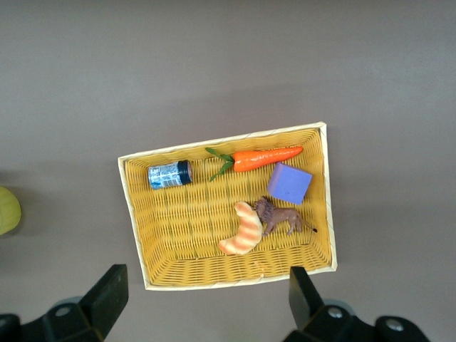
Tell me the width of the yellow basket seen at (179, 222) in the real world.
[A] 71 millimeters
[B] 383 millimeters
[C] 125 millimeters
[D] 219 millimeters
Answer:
B
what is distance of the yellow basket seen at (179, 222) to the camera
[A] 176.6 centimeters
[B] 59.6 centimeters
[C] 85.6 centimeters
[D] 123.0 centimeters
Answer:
B
